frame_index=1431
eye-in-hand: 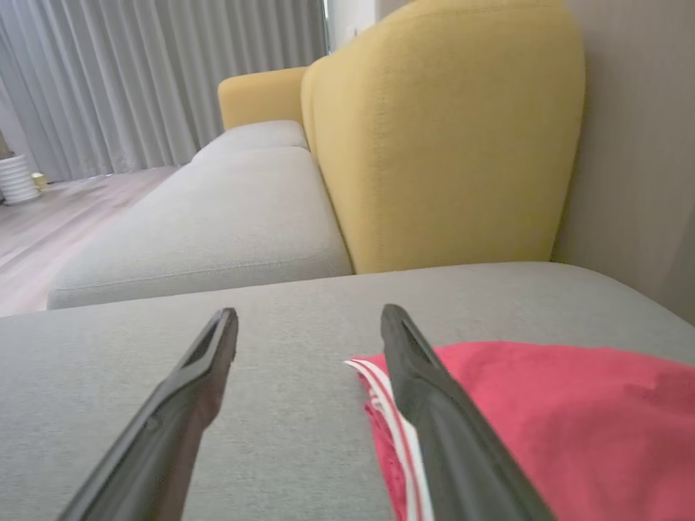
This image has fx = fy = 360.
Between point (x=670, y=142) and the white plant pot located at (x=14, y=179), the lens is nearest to point (x=670, y=142).
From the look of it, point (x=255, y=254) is 609mm from the camera.
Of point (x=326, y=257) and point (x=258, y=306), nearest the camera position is point (x=258, y=306).
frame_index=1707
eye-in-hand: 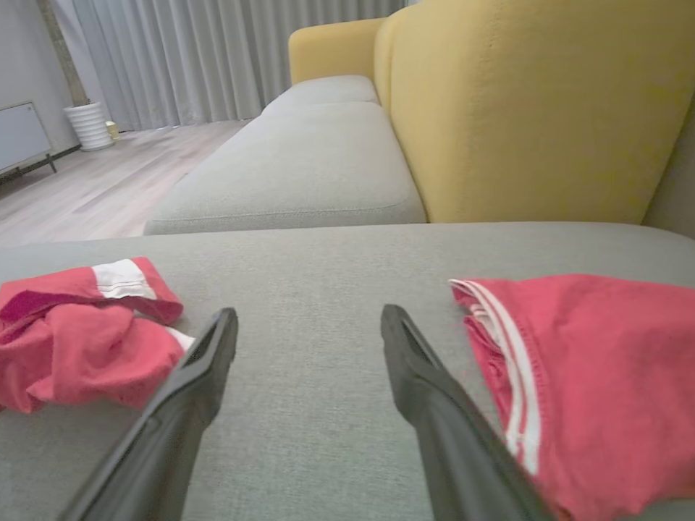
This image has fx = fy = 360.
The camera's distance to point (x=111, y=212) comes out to 1653mm.
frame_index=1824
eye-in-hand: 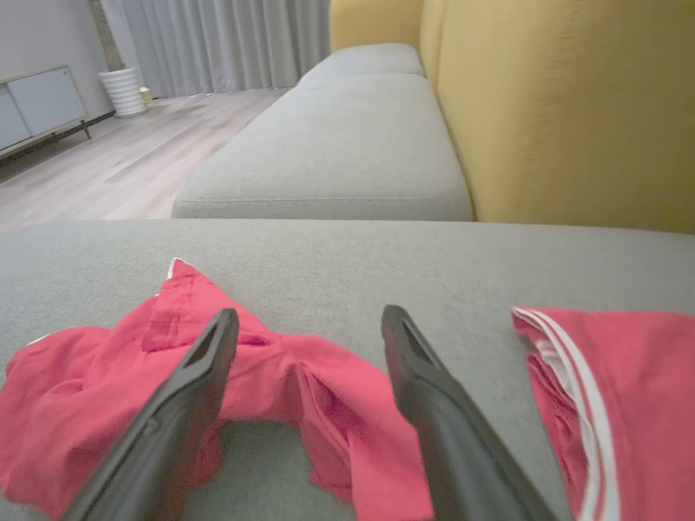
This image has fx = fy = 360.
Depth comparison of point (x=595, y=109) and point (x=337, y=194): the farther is point (x=337, y=194).
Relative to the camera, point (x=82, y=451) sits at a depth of 138mm.
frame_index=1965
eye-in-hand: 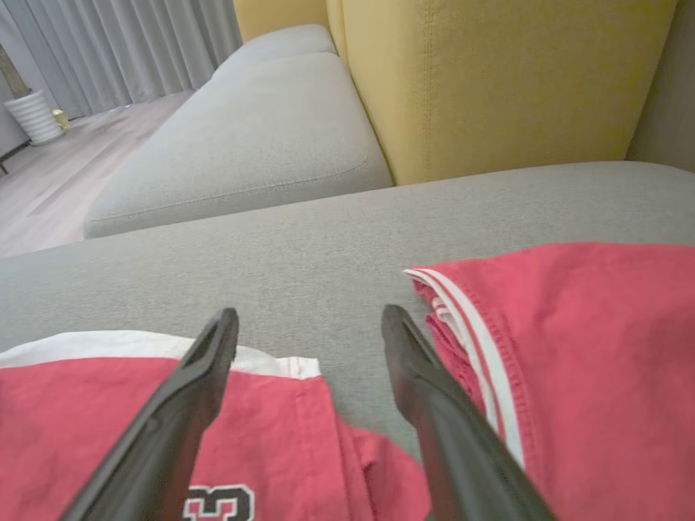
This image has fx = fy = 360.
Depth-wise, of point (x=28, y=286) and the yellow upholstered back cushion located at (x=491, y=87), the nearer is point (x=28, y=286).
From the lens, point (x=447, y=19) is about 425mm away.
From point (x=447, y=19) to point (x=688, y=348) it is 400mm.
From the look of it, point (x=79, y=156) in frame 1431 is 3383mm from the camera.
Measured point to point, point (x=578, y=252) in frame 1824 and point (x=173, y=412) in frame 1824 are 417mm apart.
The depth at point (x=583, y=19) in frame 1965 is 425mm.
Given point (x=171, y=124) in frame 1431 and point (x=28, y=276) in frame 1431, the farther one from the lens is point (x=171, y=124) in frame 1431.
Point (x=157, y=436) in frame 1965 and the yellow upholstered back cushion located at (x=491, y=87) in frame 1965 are 510mm apart.
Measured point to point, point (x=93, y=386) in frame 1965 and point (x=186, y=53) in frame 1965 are 3907mm apart.
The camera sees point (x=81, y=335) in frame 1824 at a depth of 228mm.
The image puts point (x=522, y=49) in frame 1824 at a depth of 500mm.
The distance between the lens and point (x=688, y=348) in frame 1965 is 172mm.
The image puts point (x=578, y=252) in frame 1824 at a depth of 385mm.
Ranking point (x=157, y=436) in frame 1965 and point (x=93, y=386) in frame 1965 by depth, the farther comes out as point (x=93, y=386) in frame 1965.
